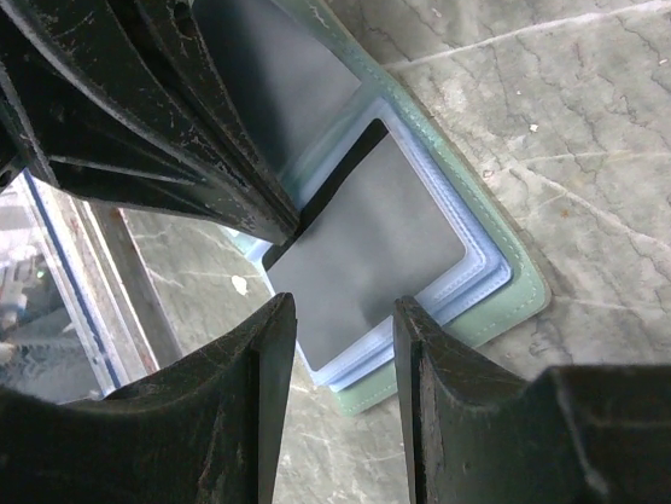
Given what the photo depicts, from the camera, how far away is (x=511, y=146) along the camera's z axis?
0.133 meters

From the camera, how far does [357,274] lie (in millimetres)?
168

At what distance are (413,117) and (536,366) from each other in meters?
0.087

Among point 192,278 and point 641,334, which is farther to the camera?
point 192,278

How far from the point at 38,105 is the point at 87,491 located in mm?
117

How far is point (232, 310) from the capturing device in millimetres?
236

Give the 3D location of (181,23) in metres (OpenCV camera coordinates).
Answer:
(-0.042, -0.063, 0.131)

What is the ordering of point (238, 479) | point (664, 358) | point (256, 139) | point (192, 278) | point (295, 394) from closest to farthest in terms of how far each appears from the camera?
point (238, 479), point (664, 358), point (256, 139), point (295, 394), point (192, 278)

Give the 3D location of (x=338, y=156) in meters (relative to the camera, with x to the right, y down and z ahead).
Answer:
(0.001, -0.033, 0.165)

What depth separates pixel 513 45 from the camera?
12.6cm

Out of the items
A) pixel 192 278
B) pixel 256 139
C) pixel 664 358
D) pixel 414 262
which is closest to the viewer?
pixel 664 358

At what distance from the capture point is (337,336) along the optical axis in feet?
0.587

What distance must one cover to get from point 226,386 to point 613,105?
112 millimetres

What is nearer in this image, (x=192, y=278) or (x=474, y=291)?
(x=474, y=291)

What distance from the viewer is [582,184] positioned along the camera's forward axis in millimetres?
124

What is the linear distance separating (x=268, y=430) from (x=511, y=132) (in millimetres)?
103

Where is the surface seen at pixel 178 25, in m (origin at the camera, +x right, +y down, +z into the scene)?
(-0.043, -0.062, 0.130)

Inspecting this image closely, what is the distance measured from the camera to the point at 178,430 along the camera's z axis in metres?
0.067

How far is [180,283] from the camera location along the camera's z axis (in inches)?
10.19

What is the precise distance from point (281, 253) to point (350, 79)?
0.241ft

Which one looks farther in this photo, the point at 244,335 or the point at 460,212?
the point at 460,212

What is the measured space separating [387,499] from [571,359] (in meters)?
0.108

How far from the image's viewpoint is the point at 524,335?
14.5cm
